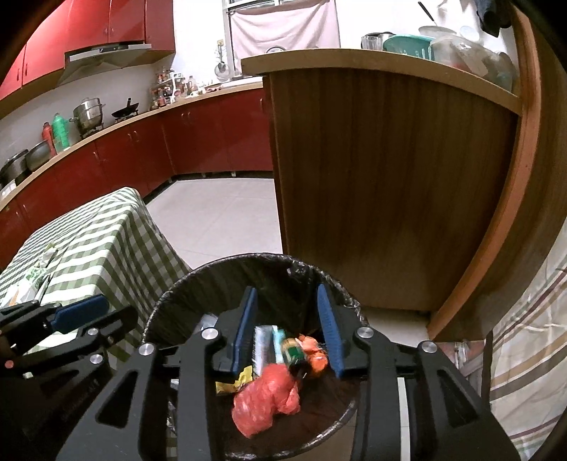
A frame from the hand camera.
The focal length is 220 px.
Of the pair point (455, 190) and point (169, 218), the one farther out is point (169, 218).
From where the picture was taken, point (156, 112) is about 141.0 cm away.
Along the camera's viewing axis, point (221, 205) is 146.0 cm out.
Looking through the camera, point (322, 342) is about 24.5 cm away.
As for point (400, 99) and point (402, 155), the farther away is point (402, 155).
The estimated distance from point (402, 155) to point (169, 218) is 147.8 cm.
